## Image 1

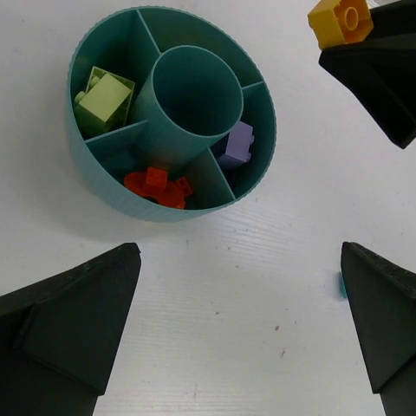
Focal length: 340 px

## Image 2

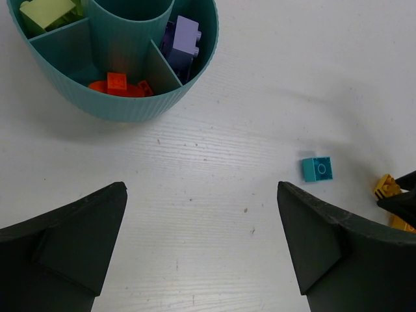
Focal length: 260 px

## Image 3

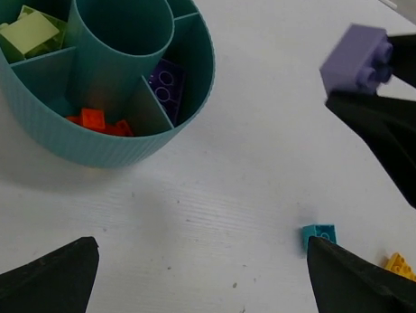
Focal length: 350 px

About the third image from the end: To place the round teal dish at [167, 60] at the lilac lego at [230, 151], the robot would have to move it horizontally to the right in the image.
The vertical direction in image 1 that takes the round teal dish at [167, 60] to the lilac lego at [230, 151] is down.
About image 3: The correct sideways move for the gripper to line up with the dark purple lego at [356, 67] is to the right.
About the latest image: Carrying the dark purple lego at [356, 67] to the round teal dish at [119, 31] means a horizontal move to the left in the frame.
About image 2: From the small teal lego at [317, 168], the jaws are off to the left as seen in the photo.
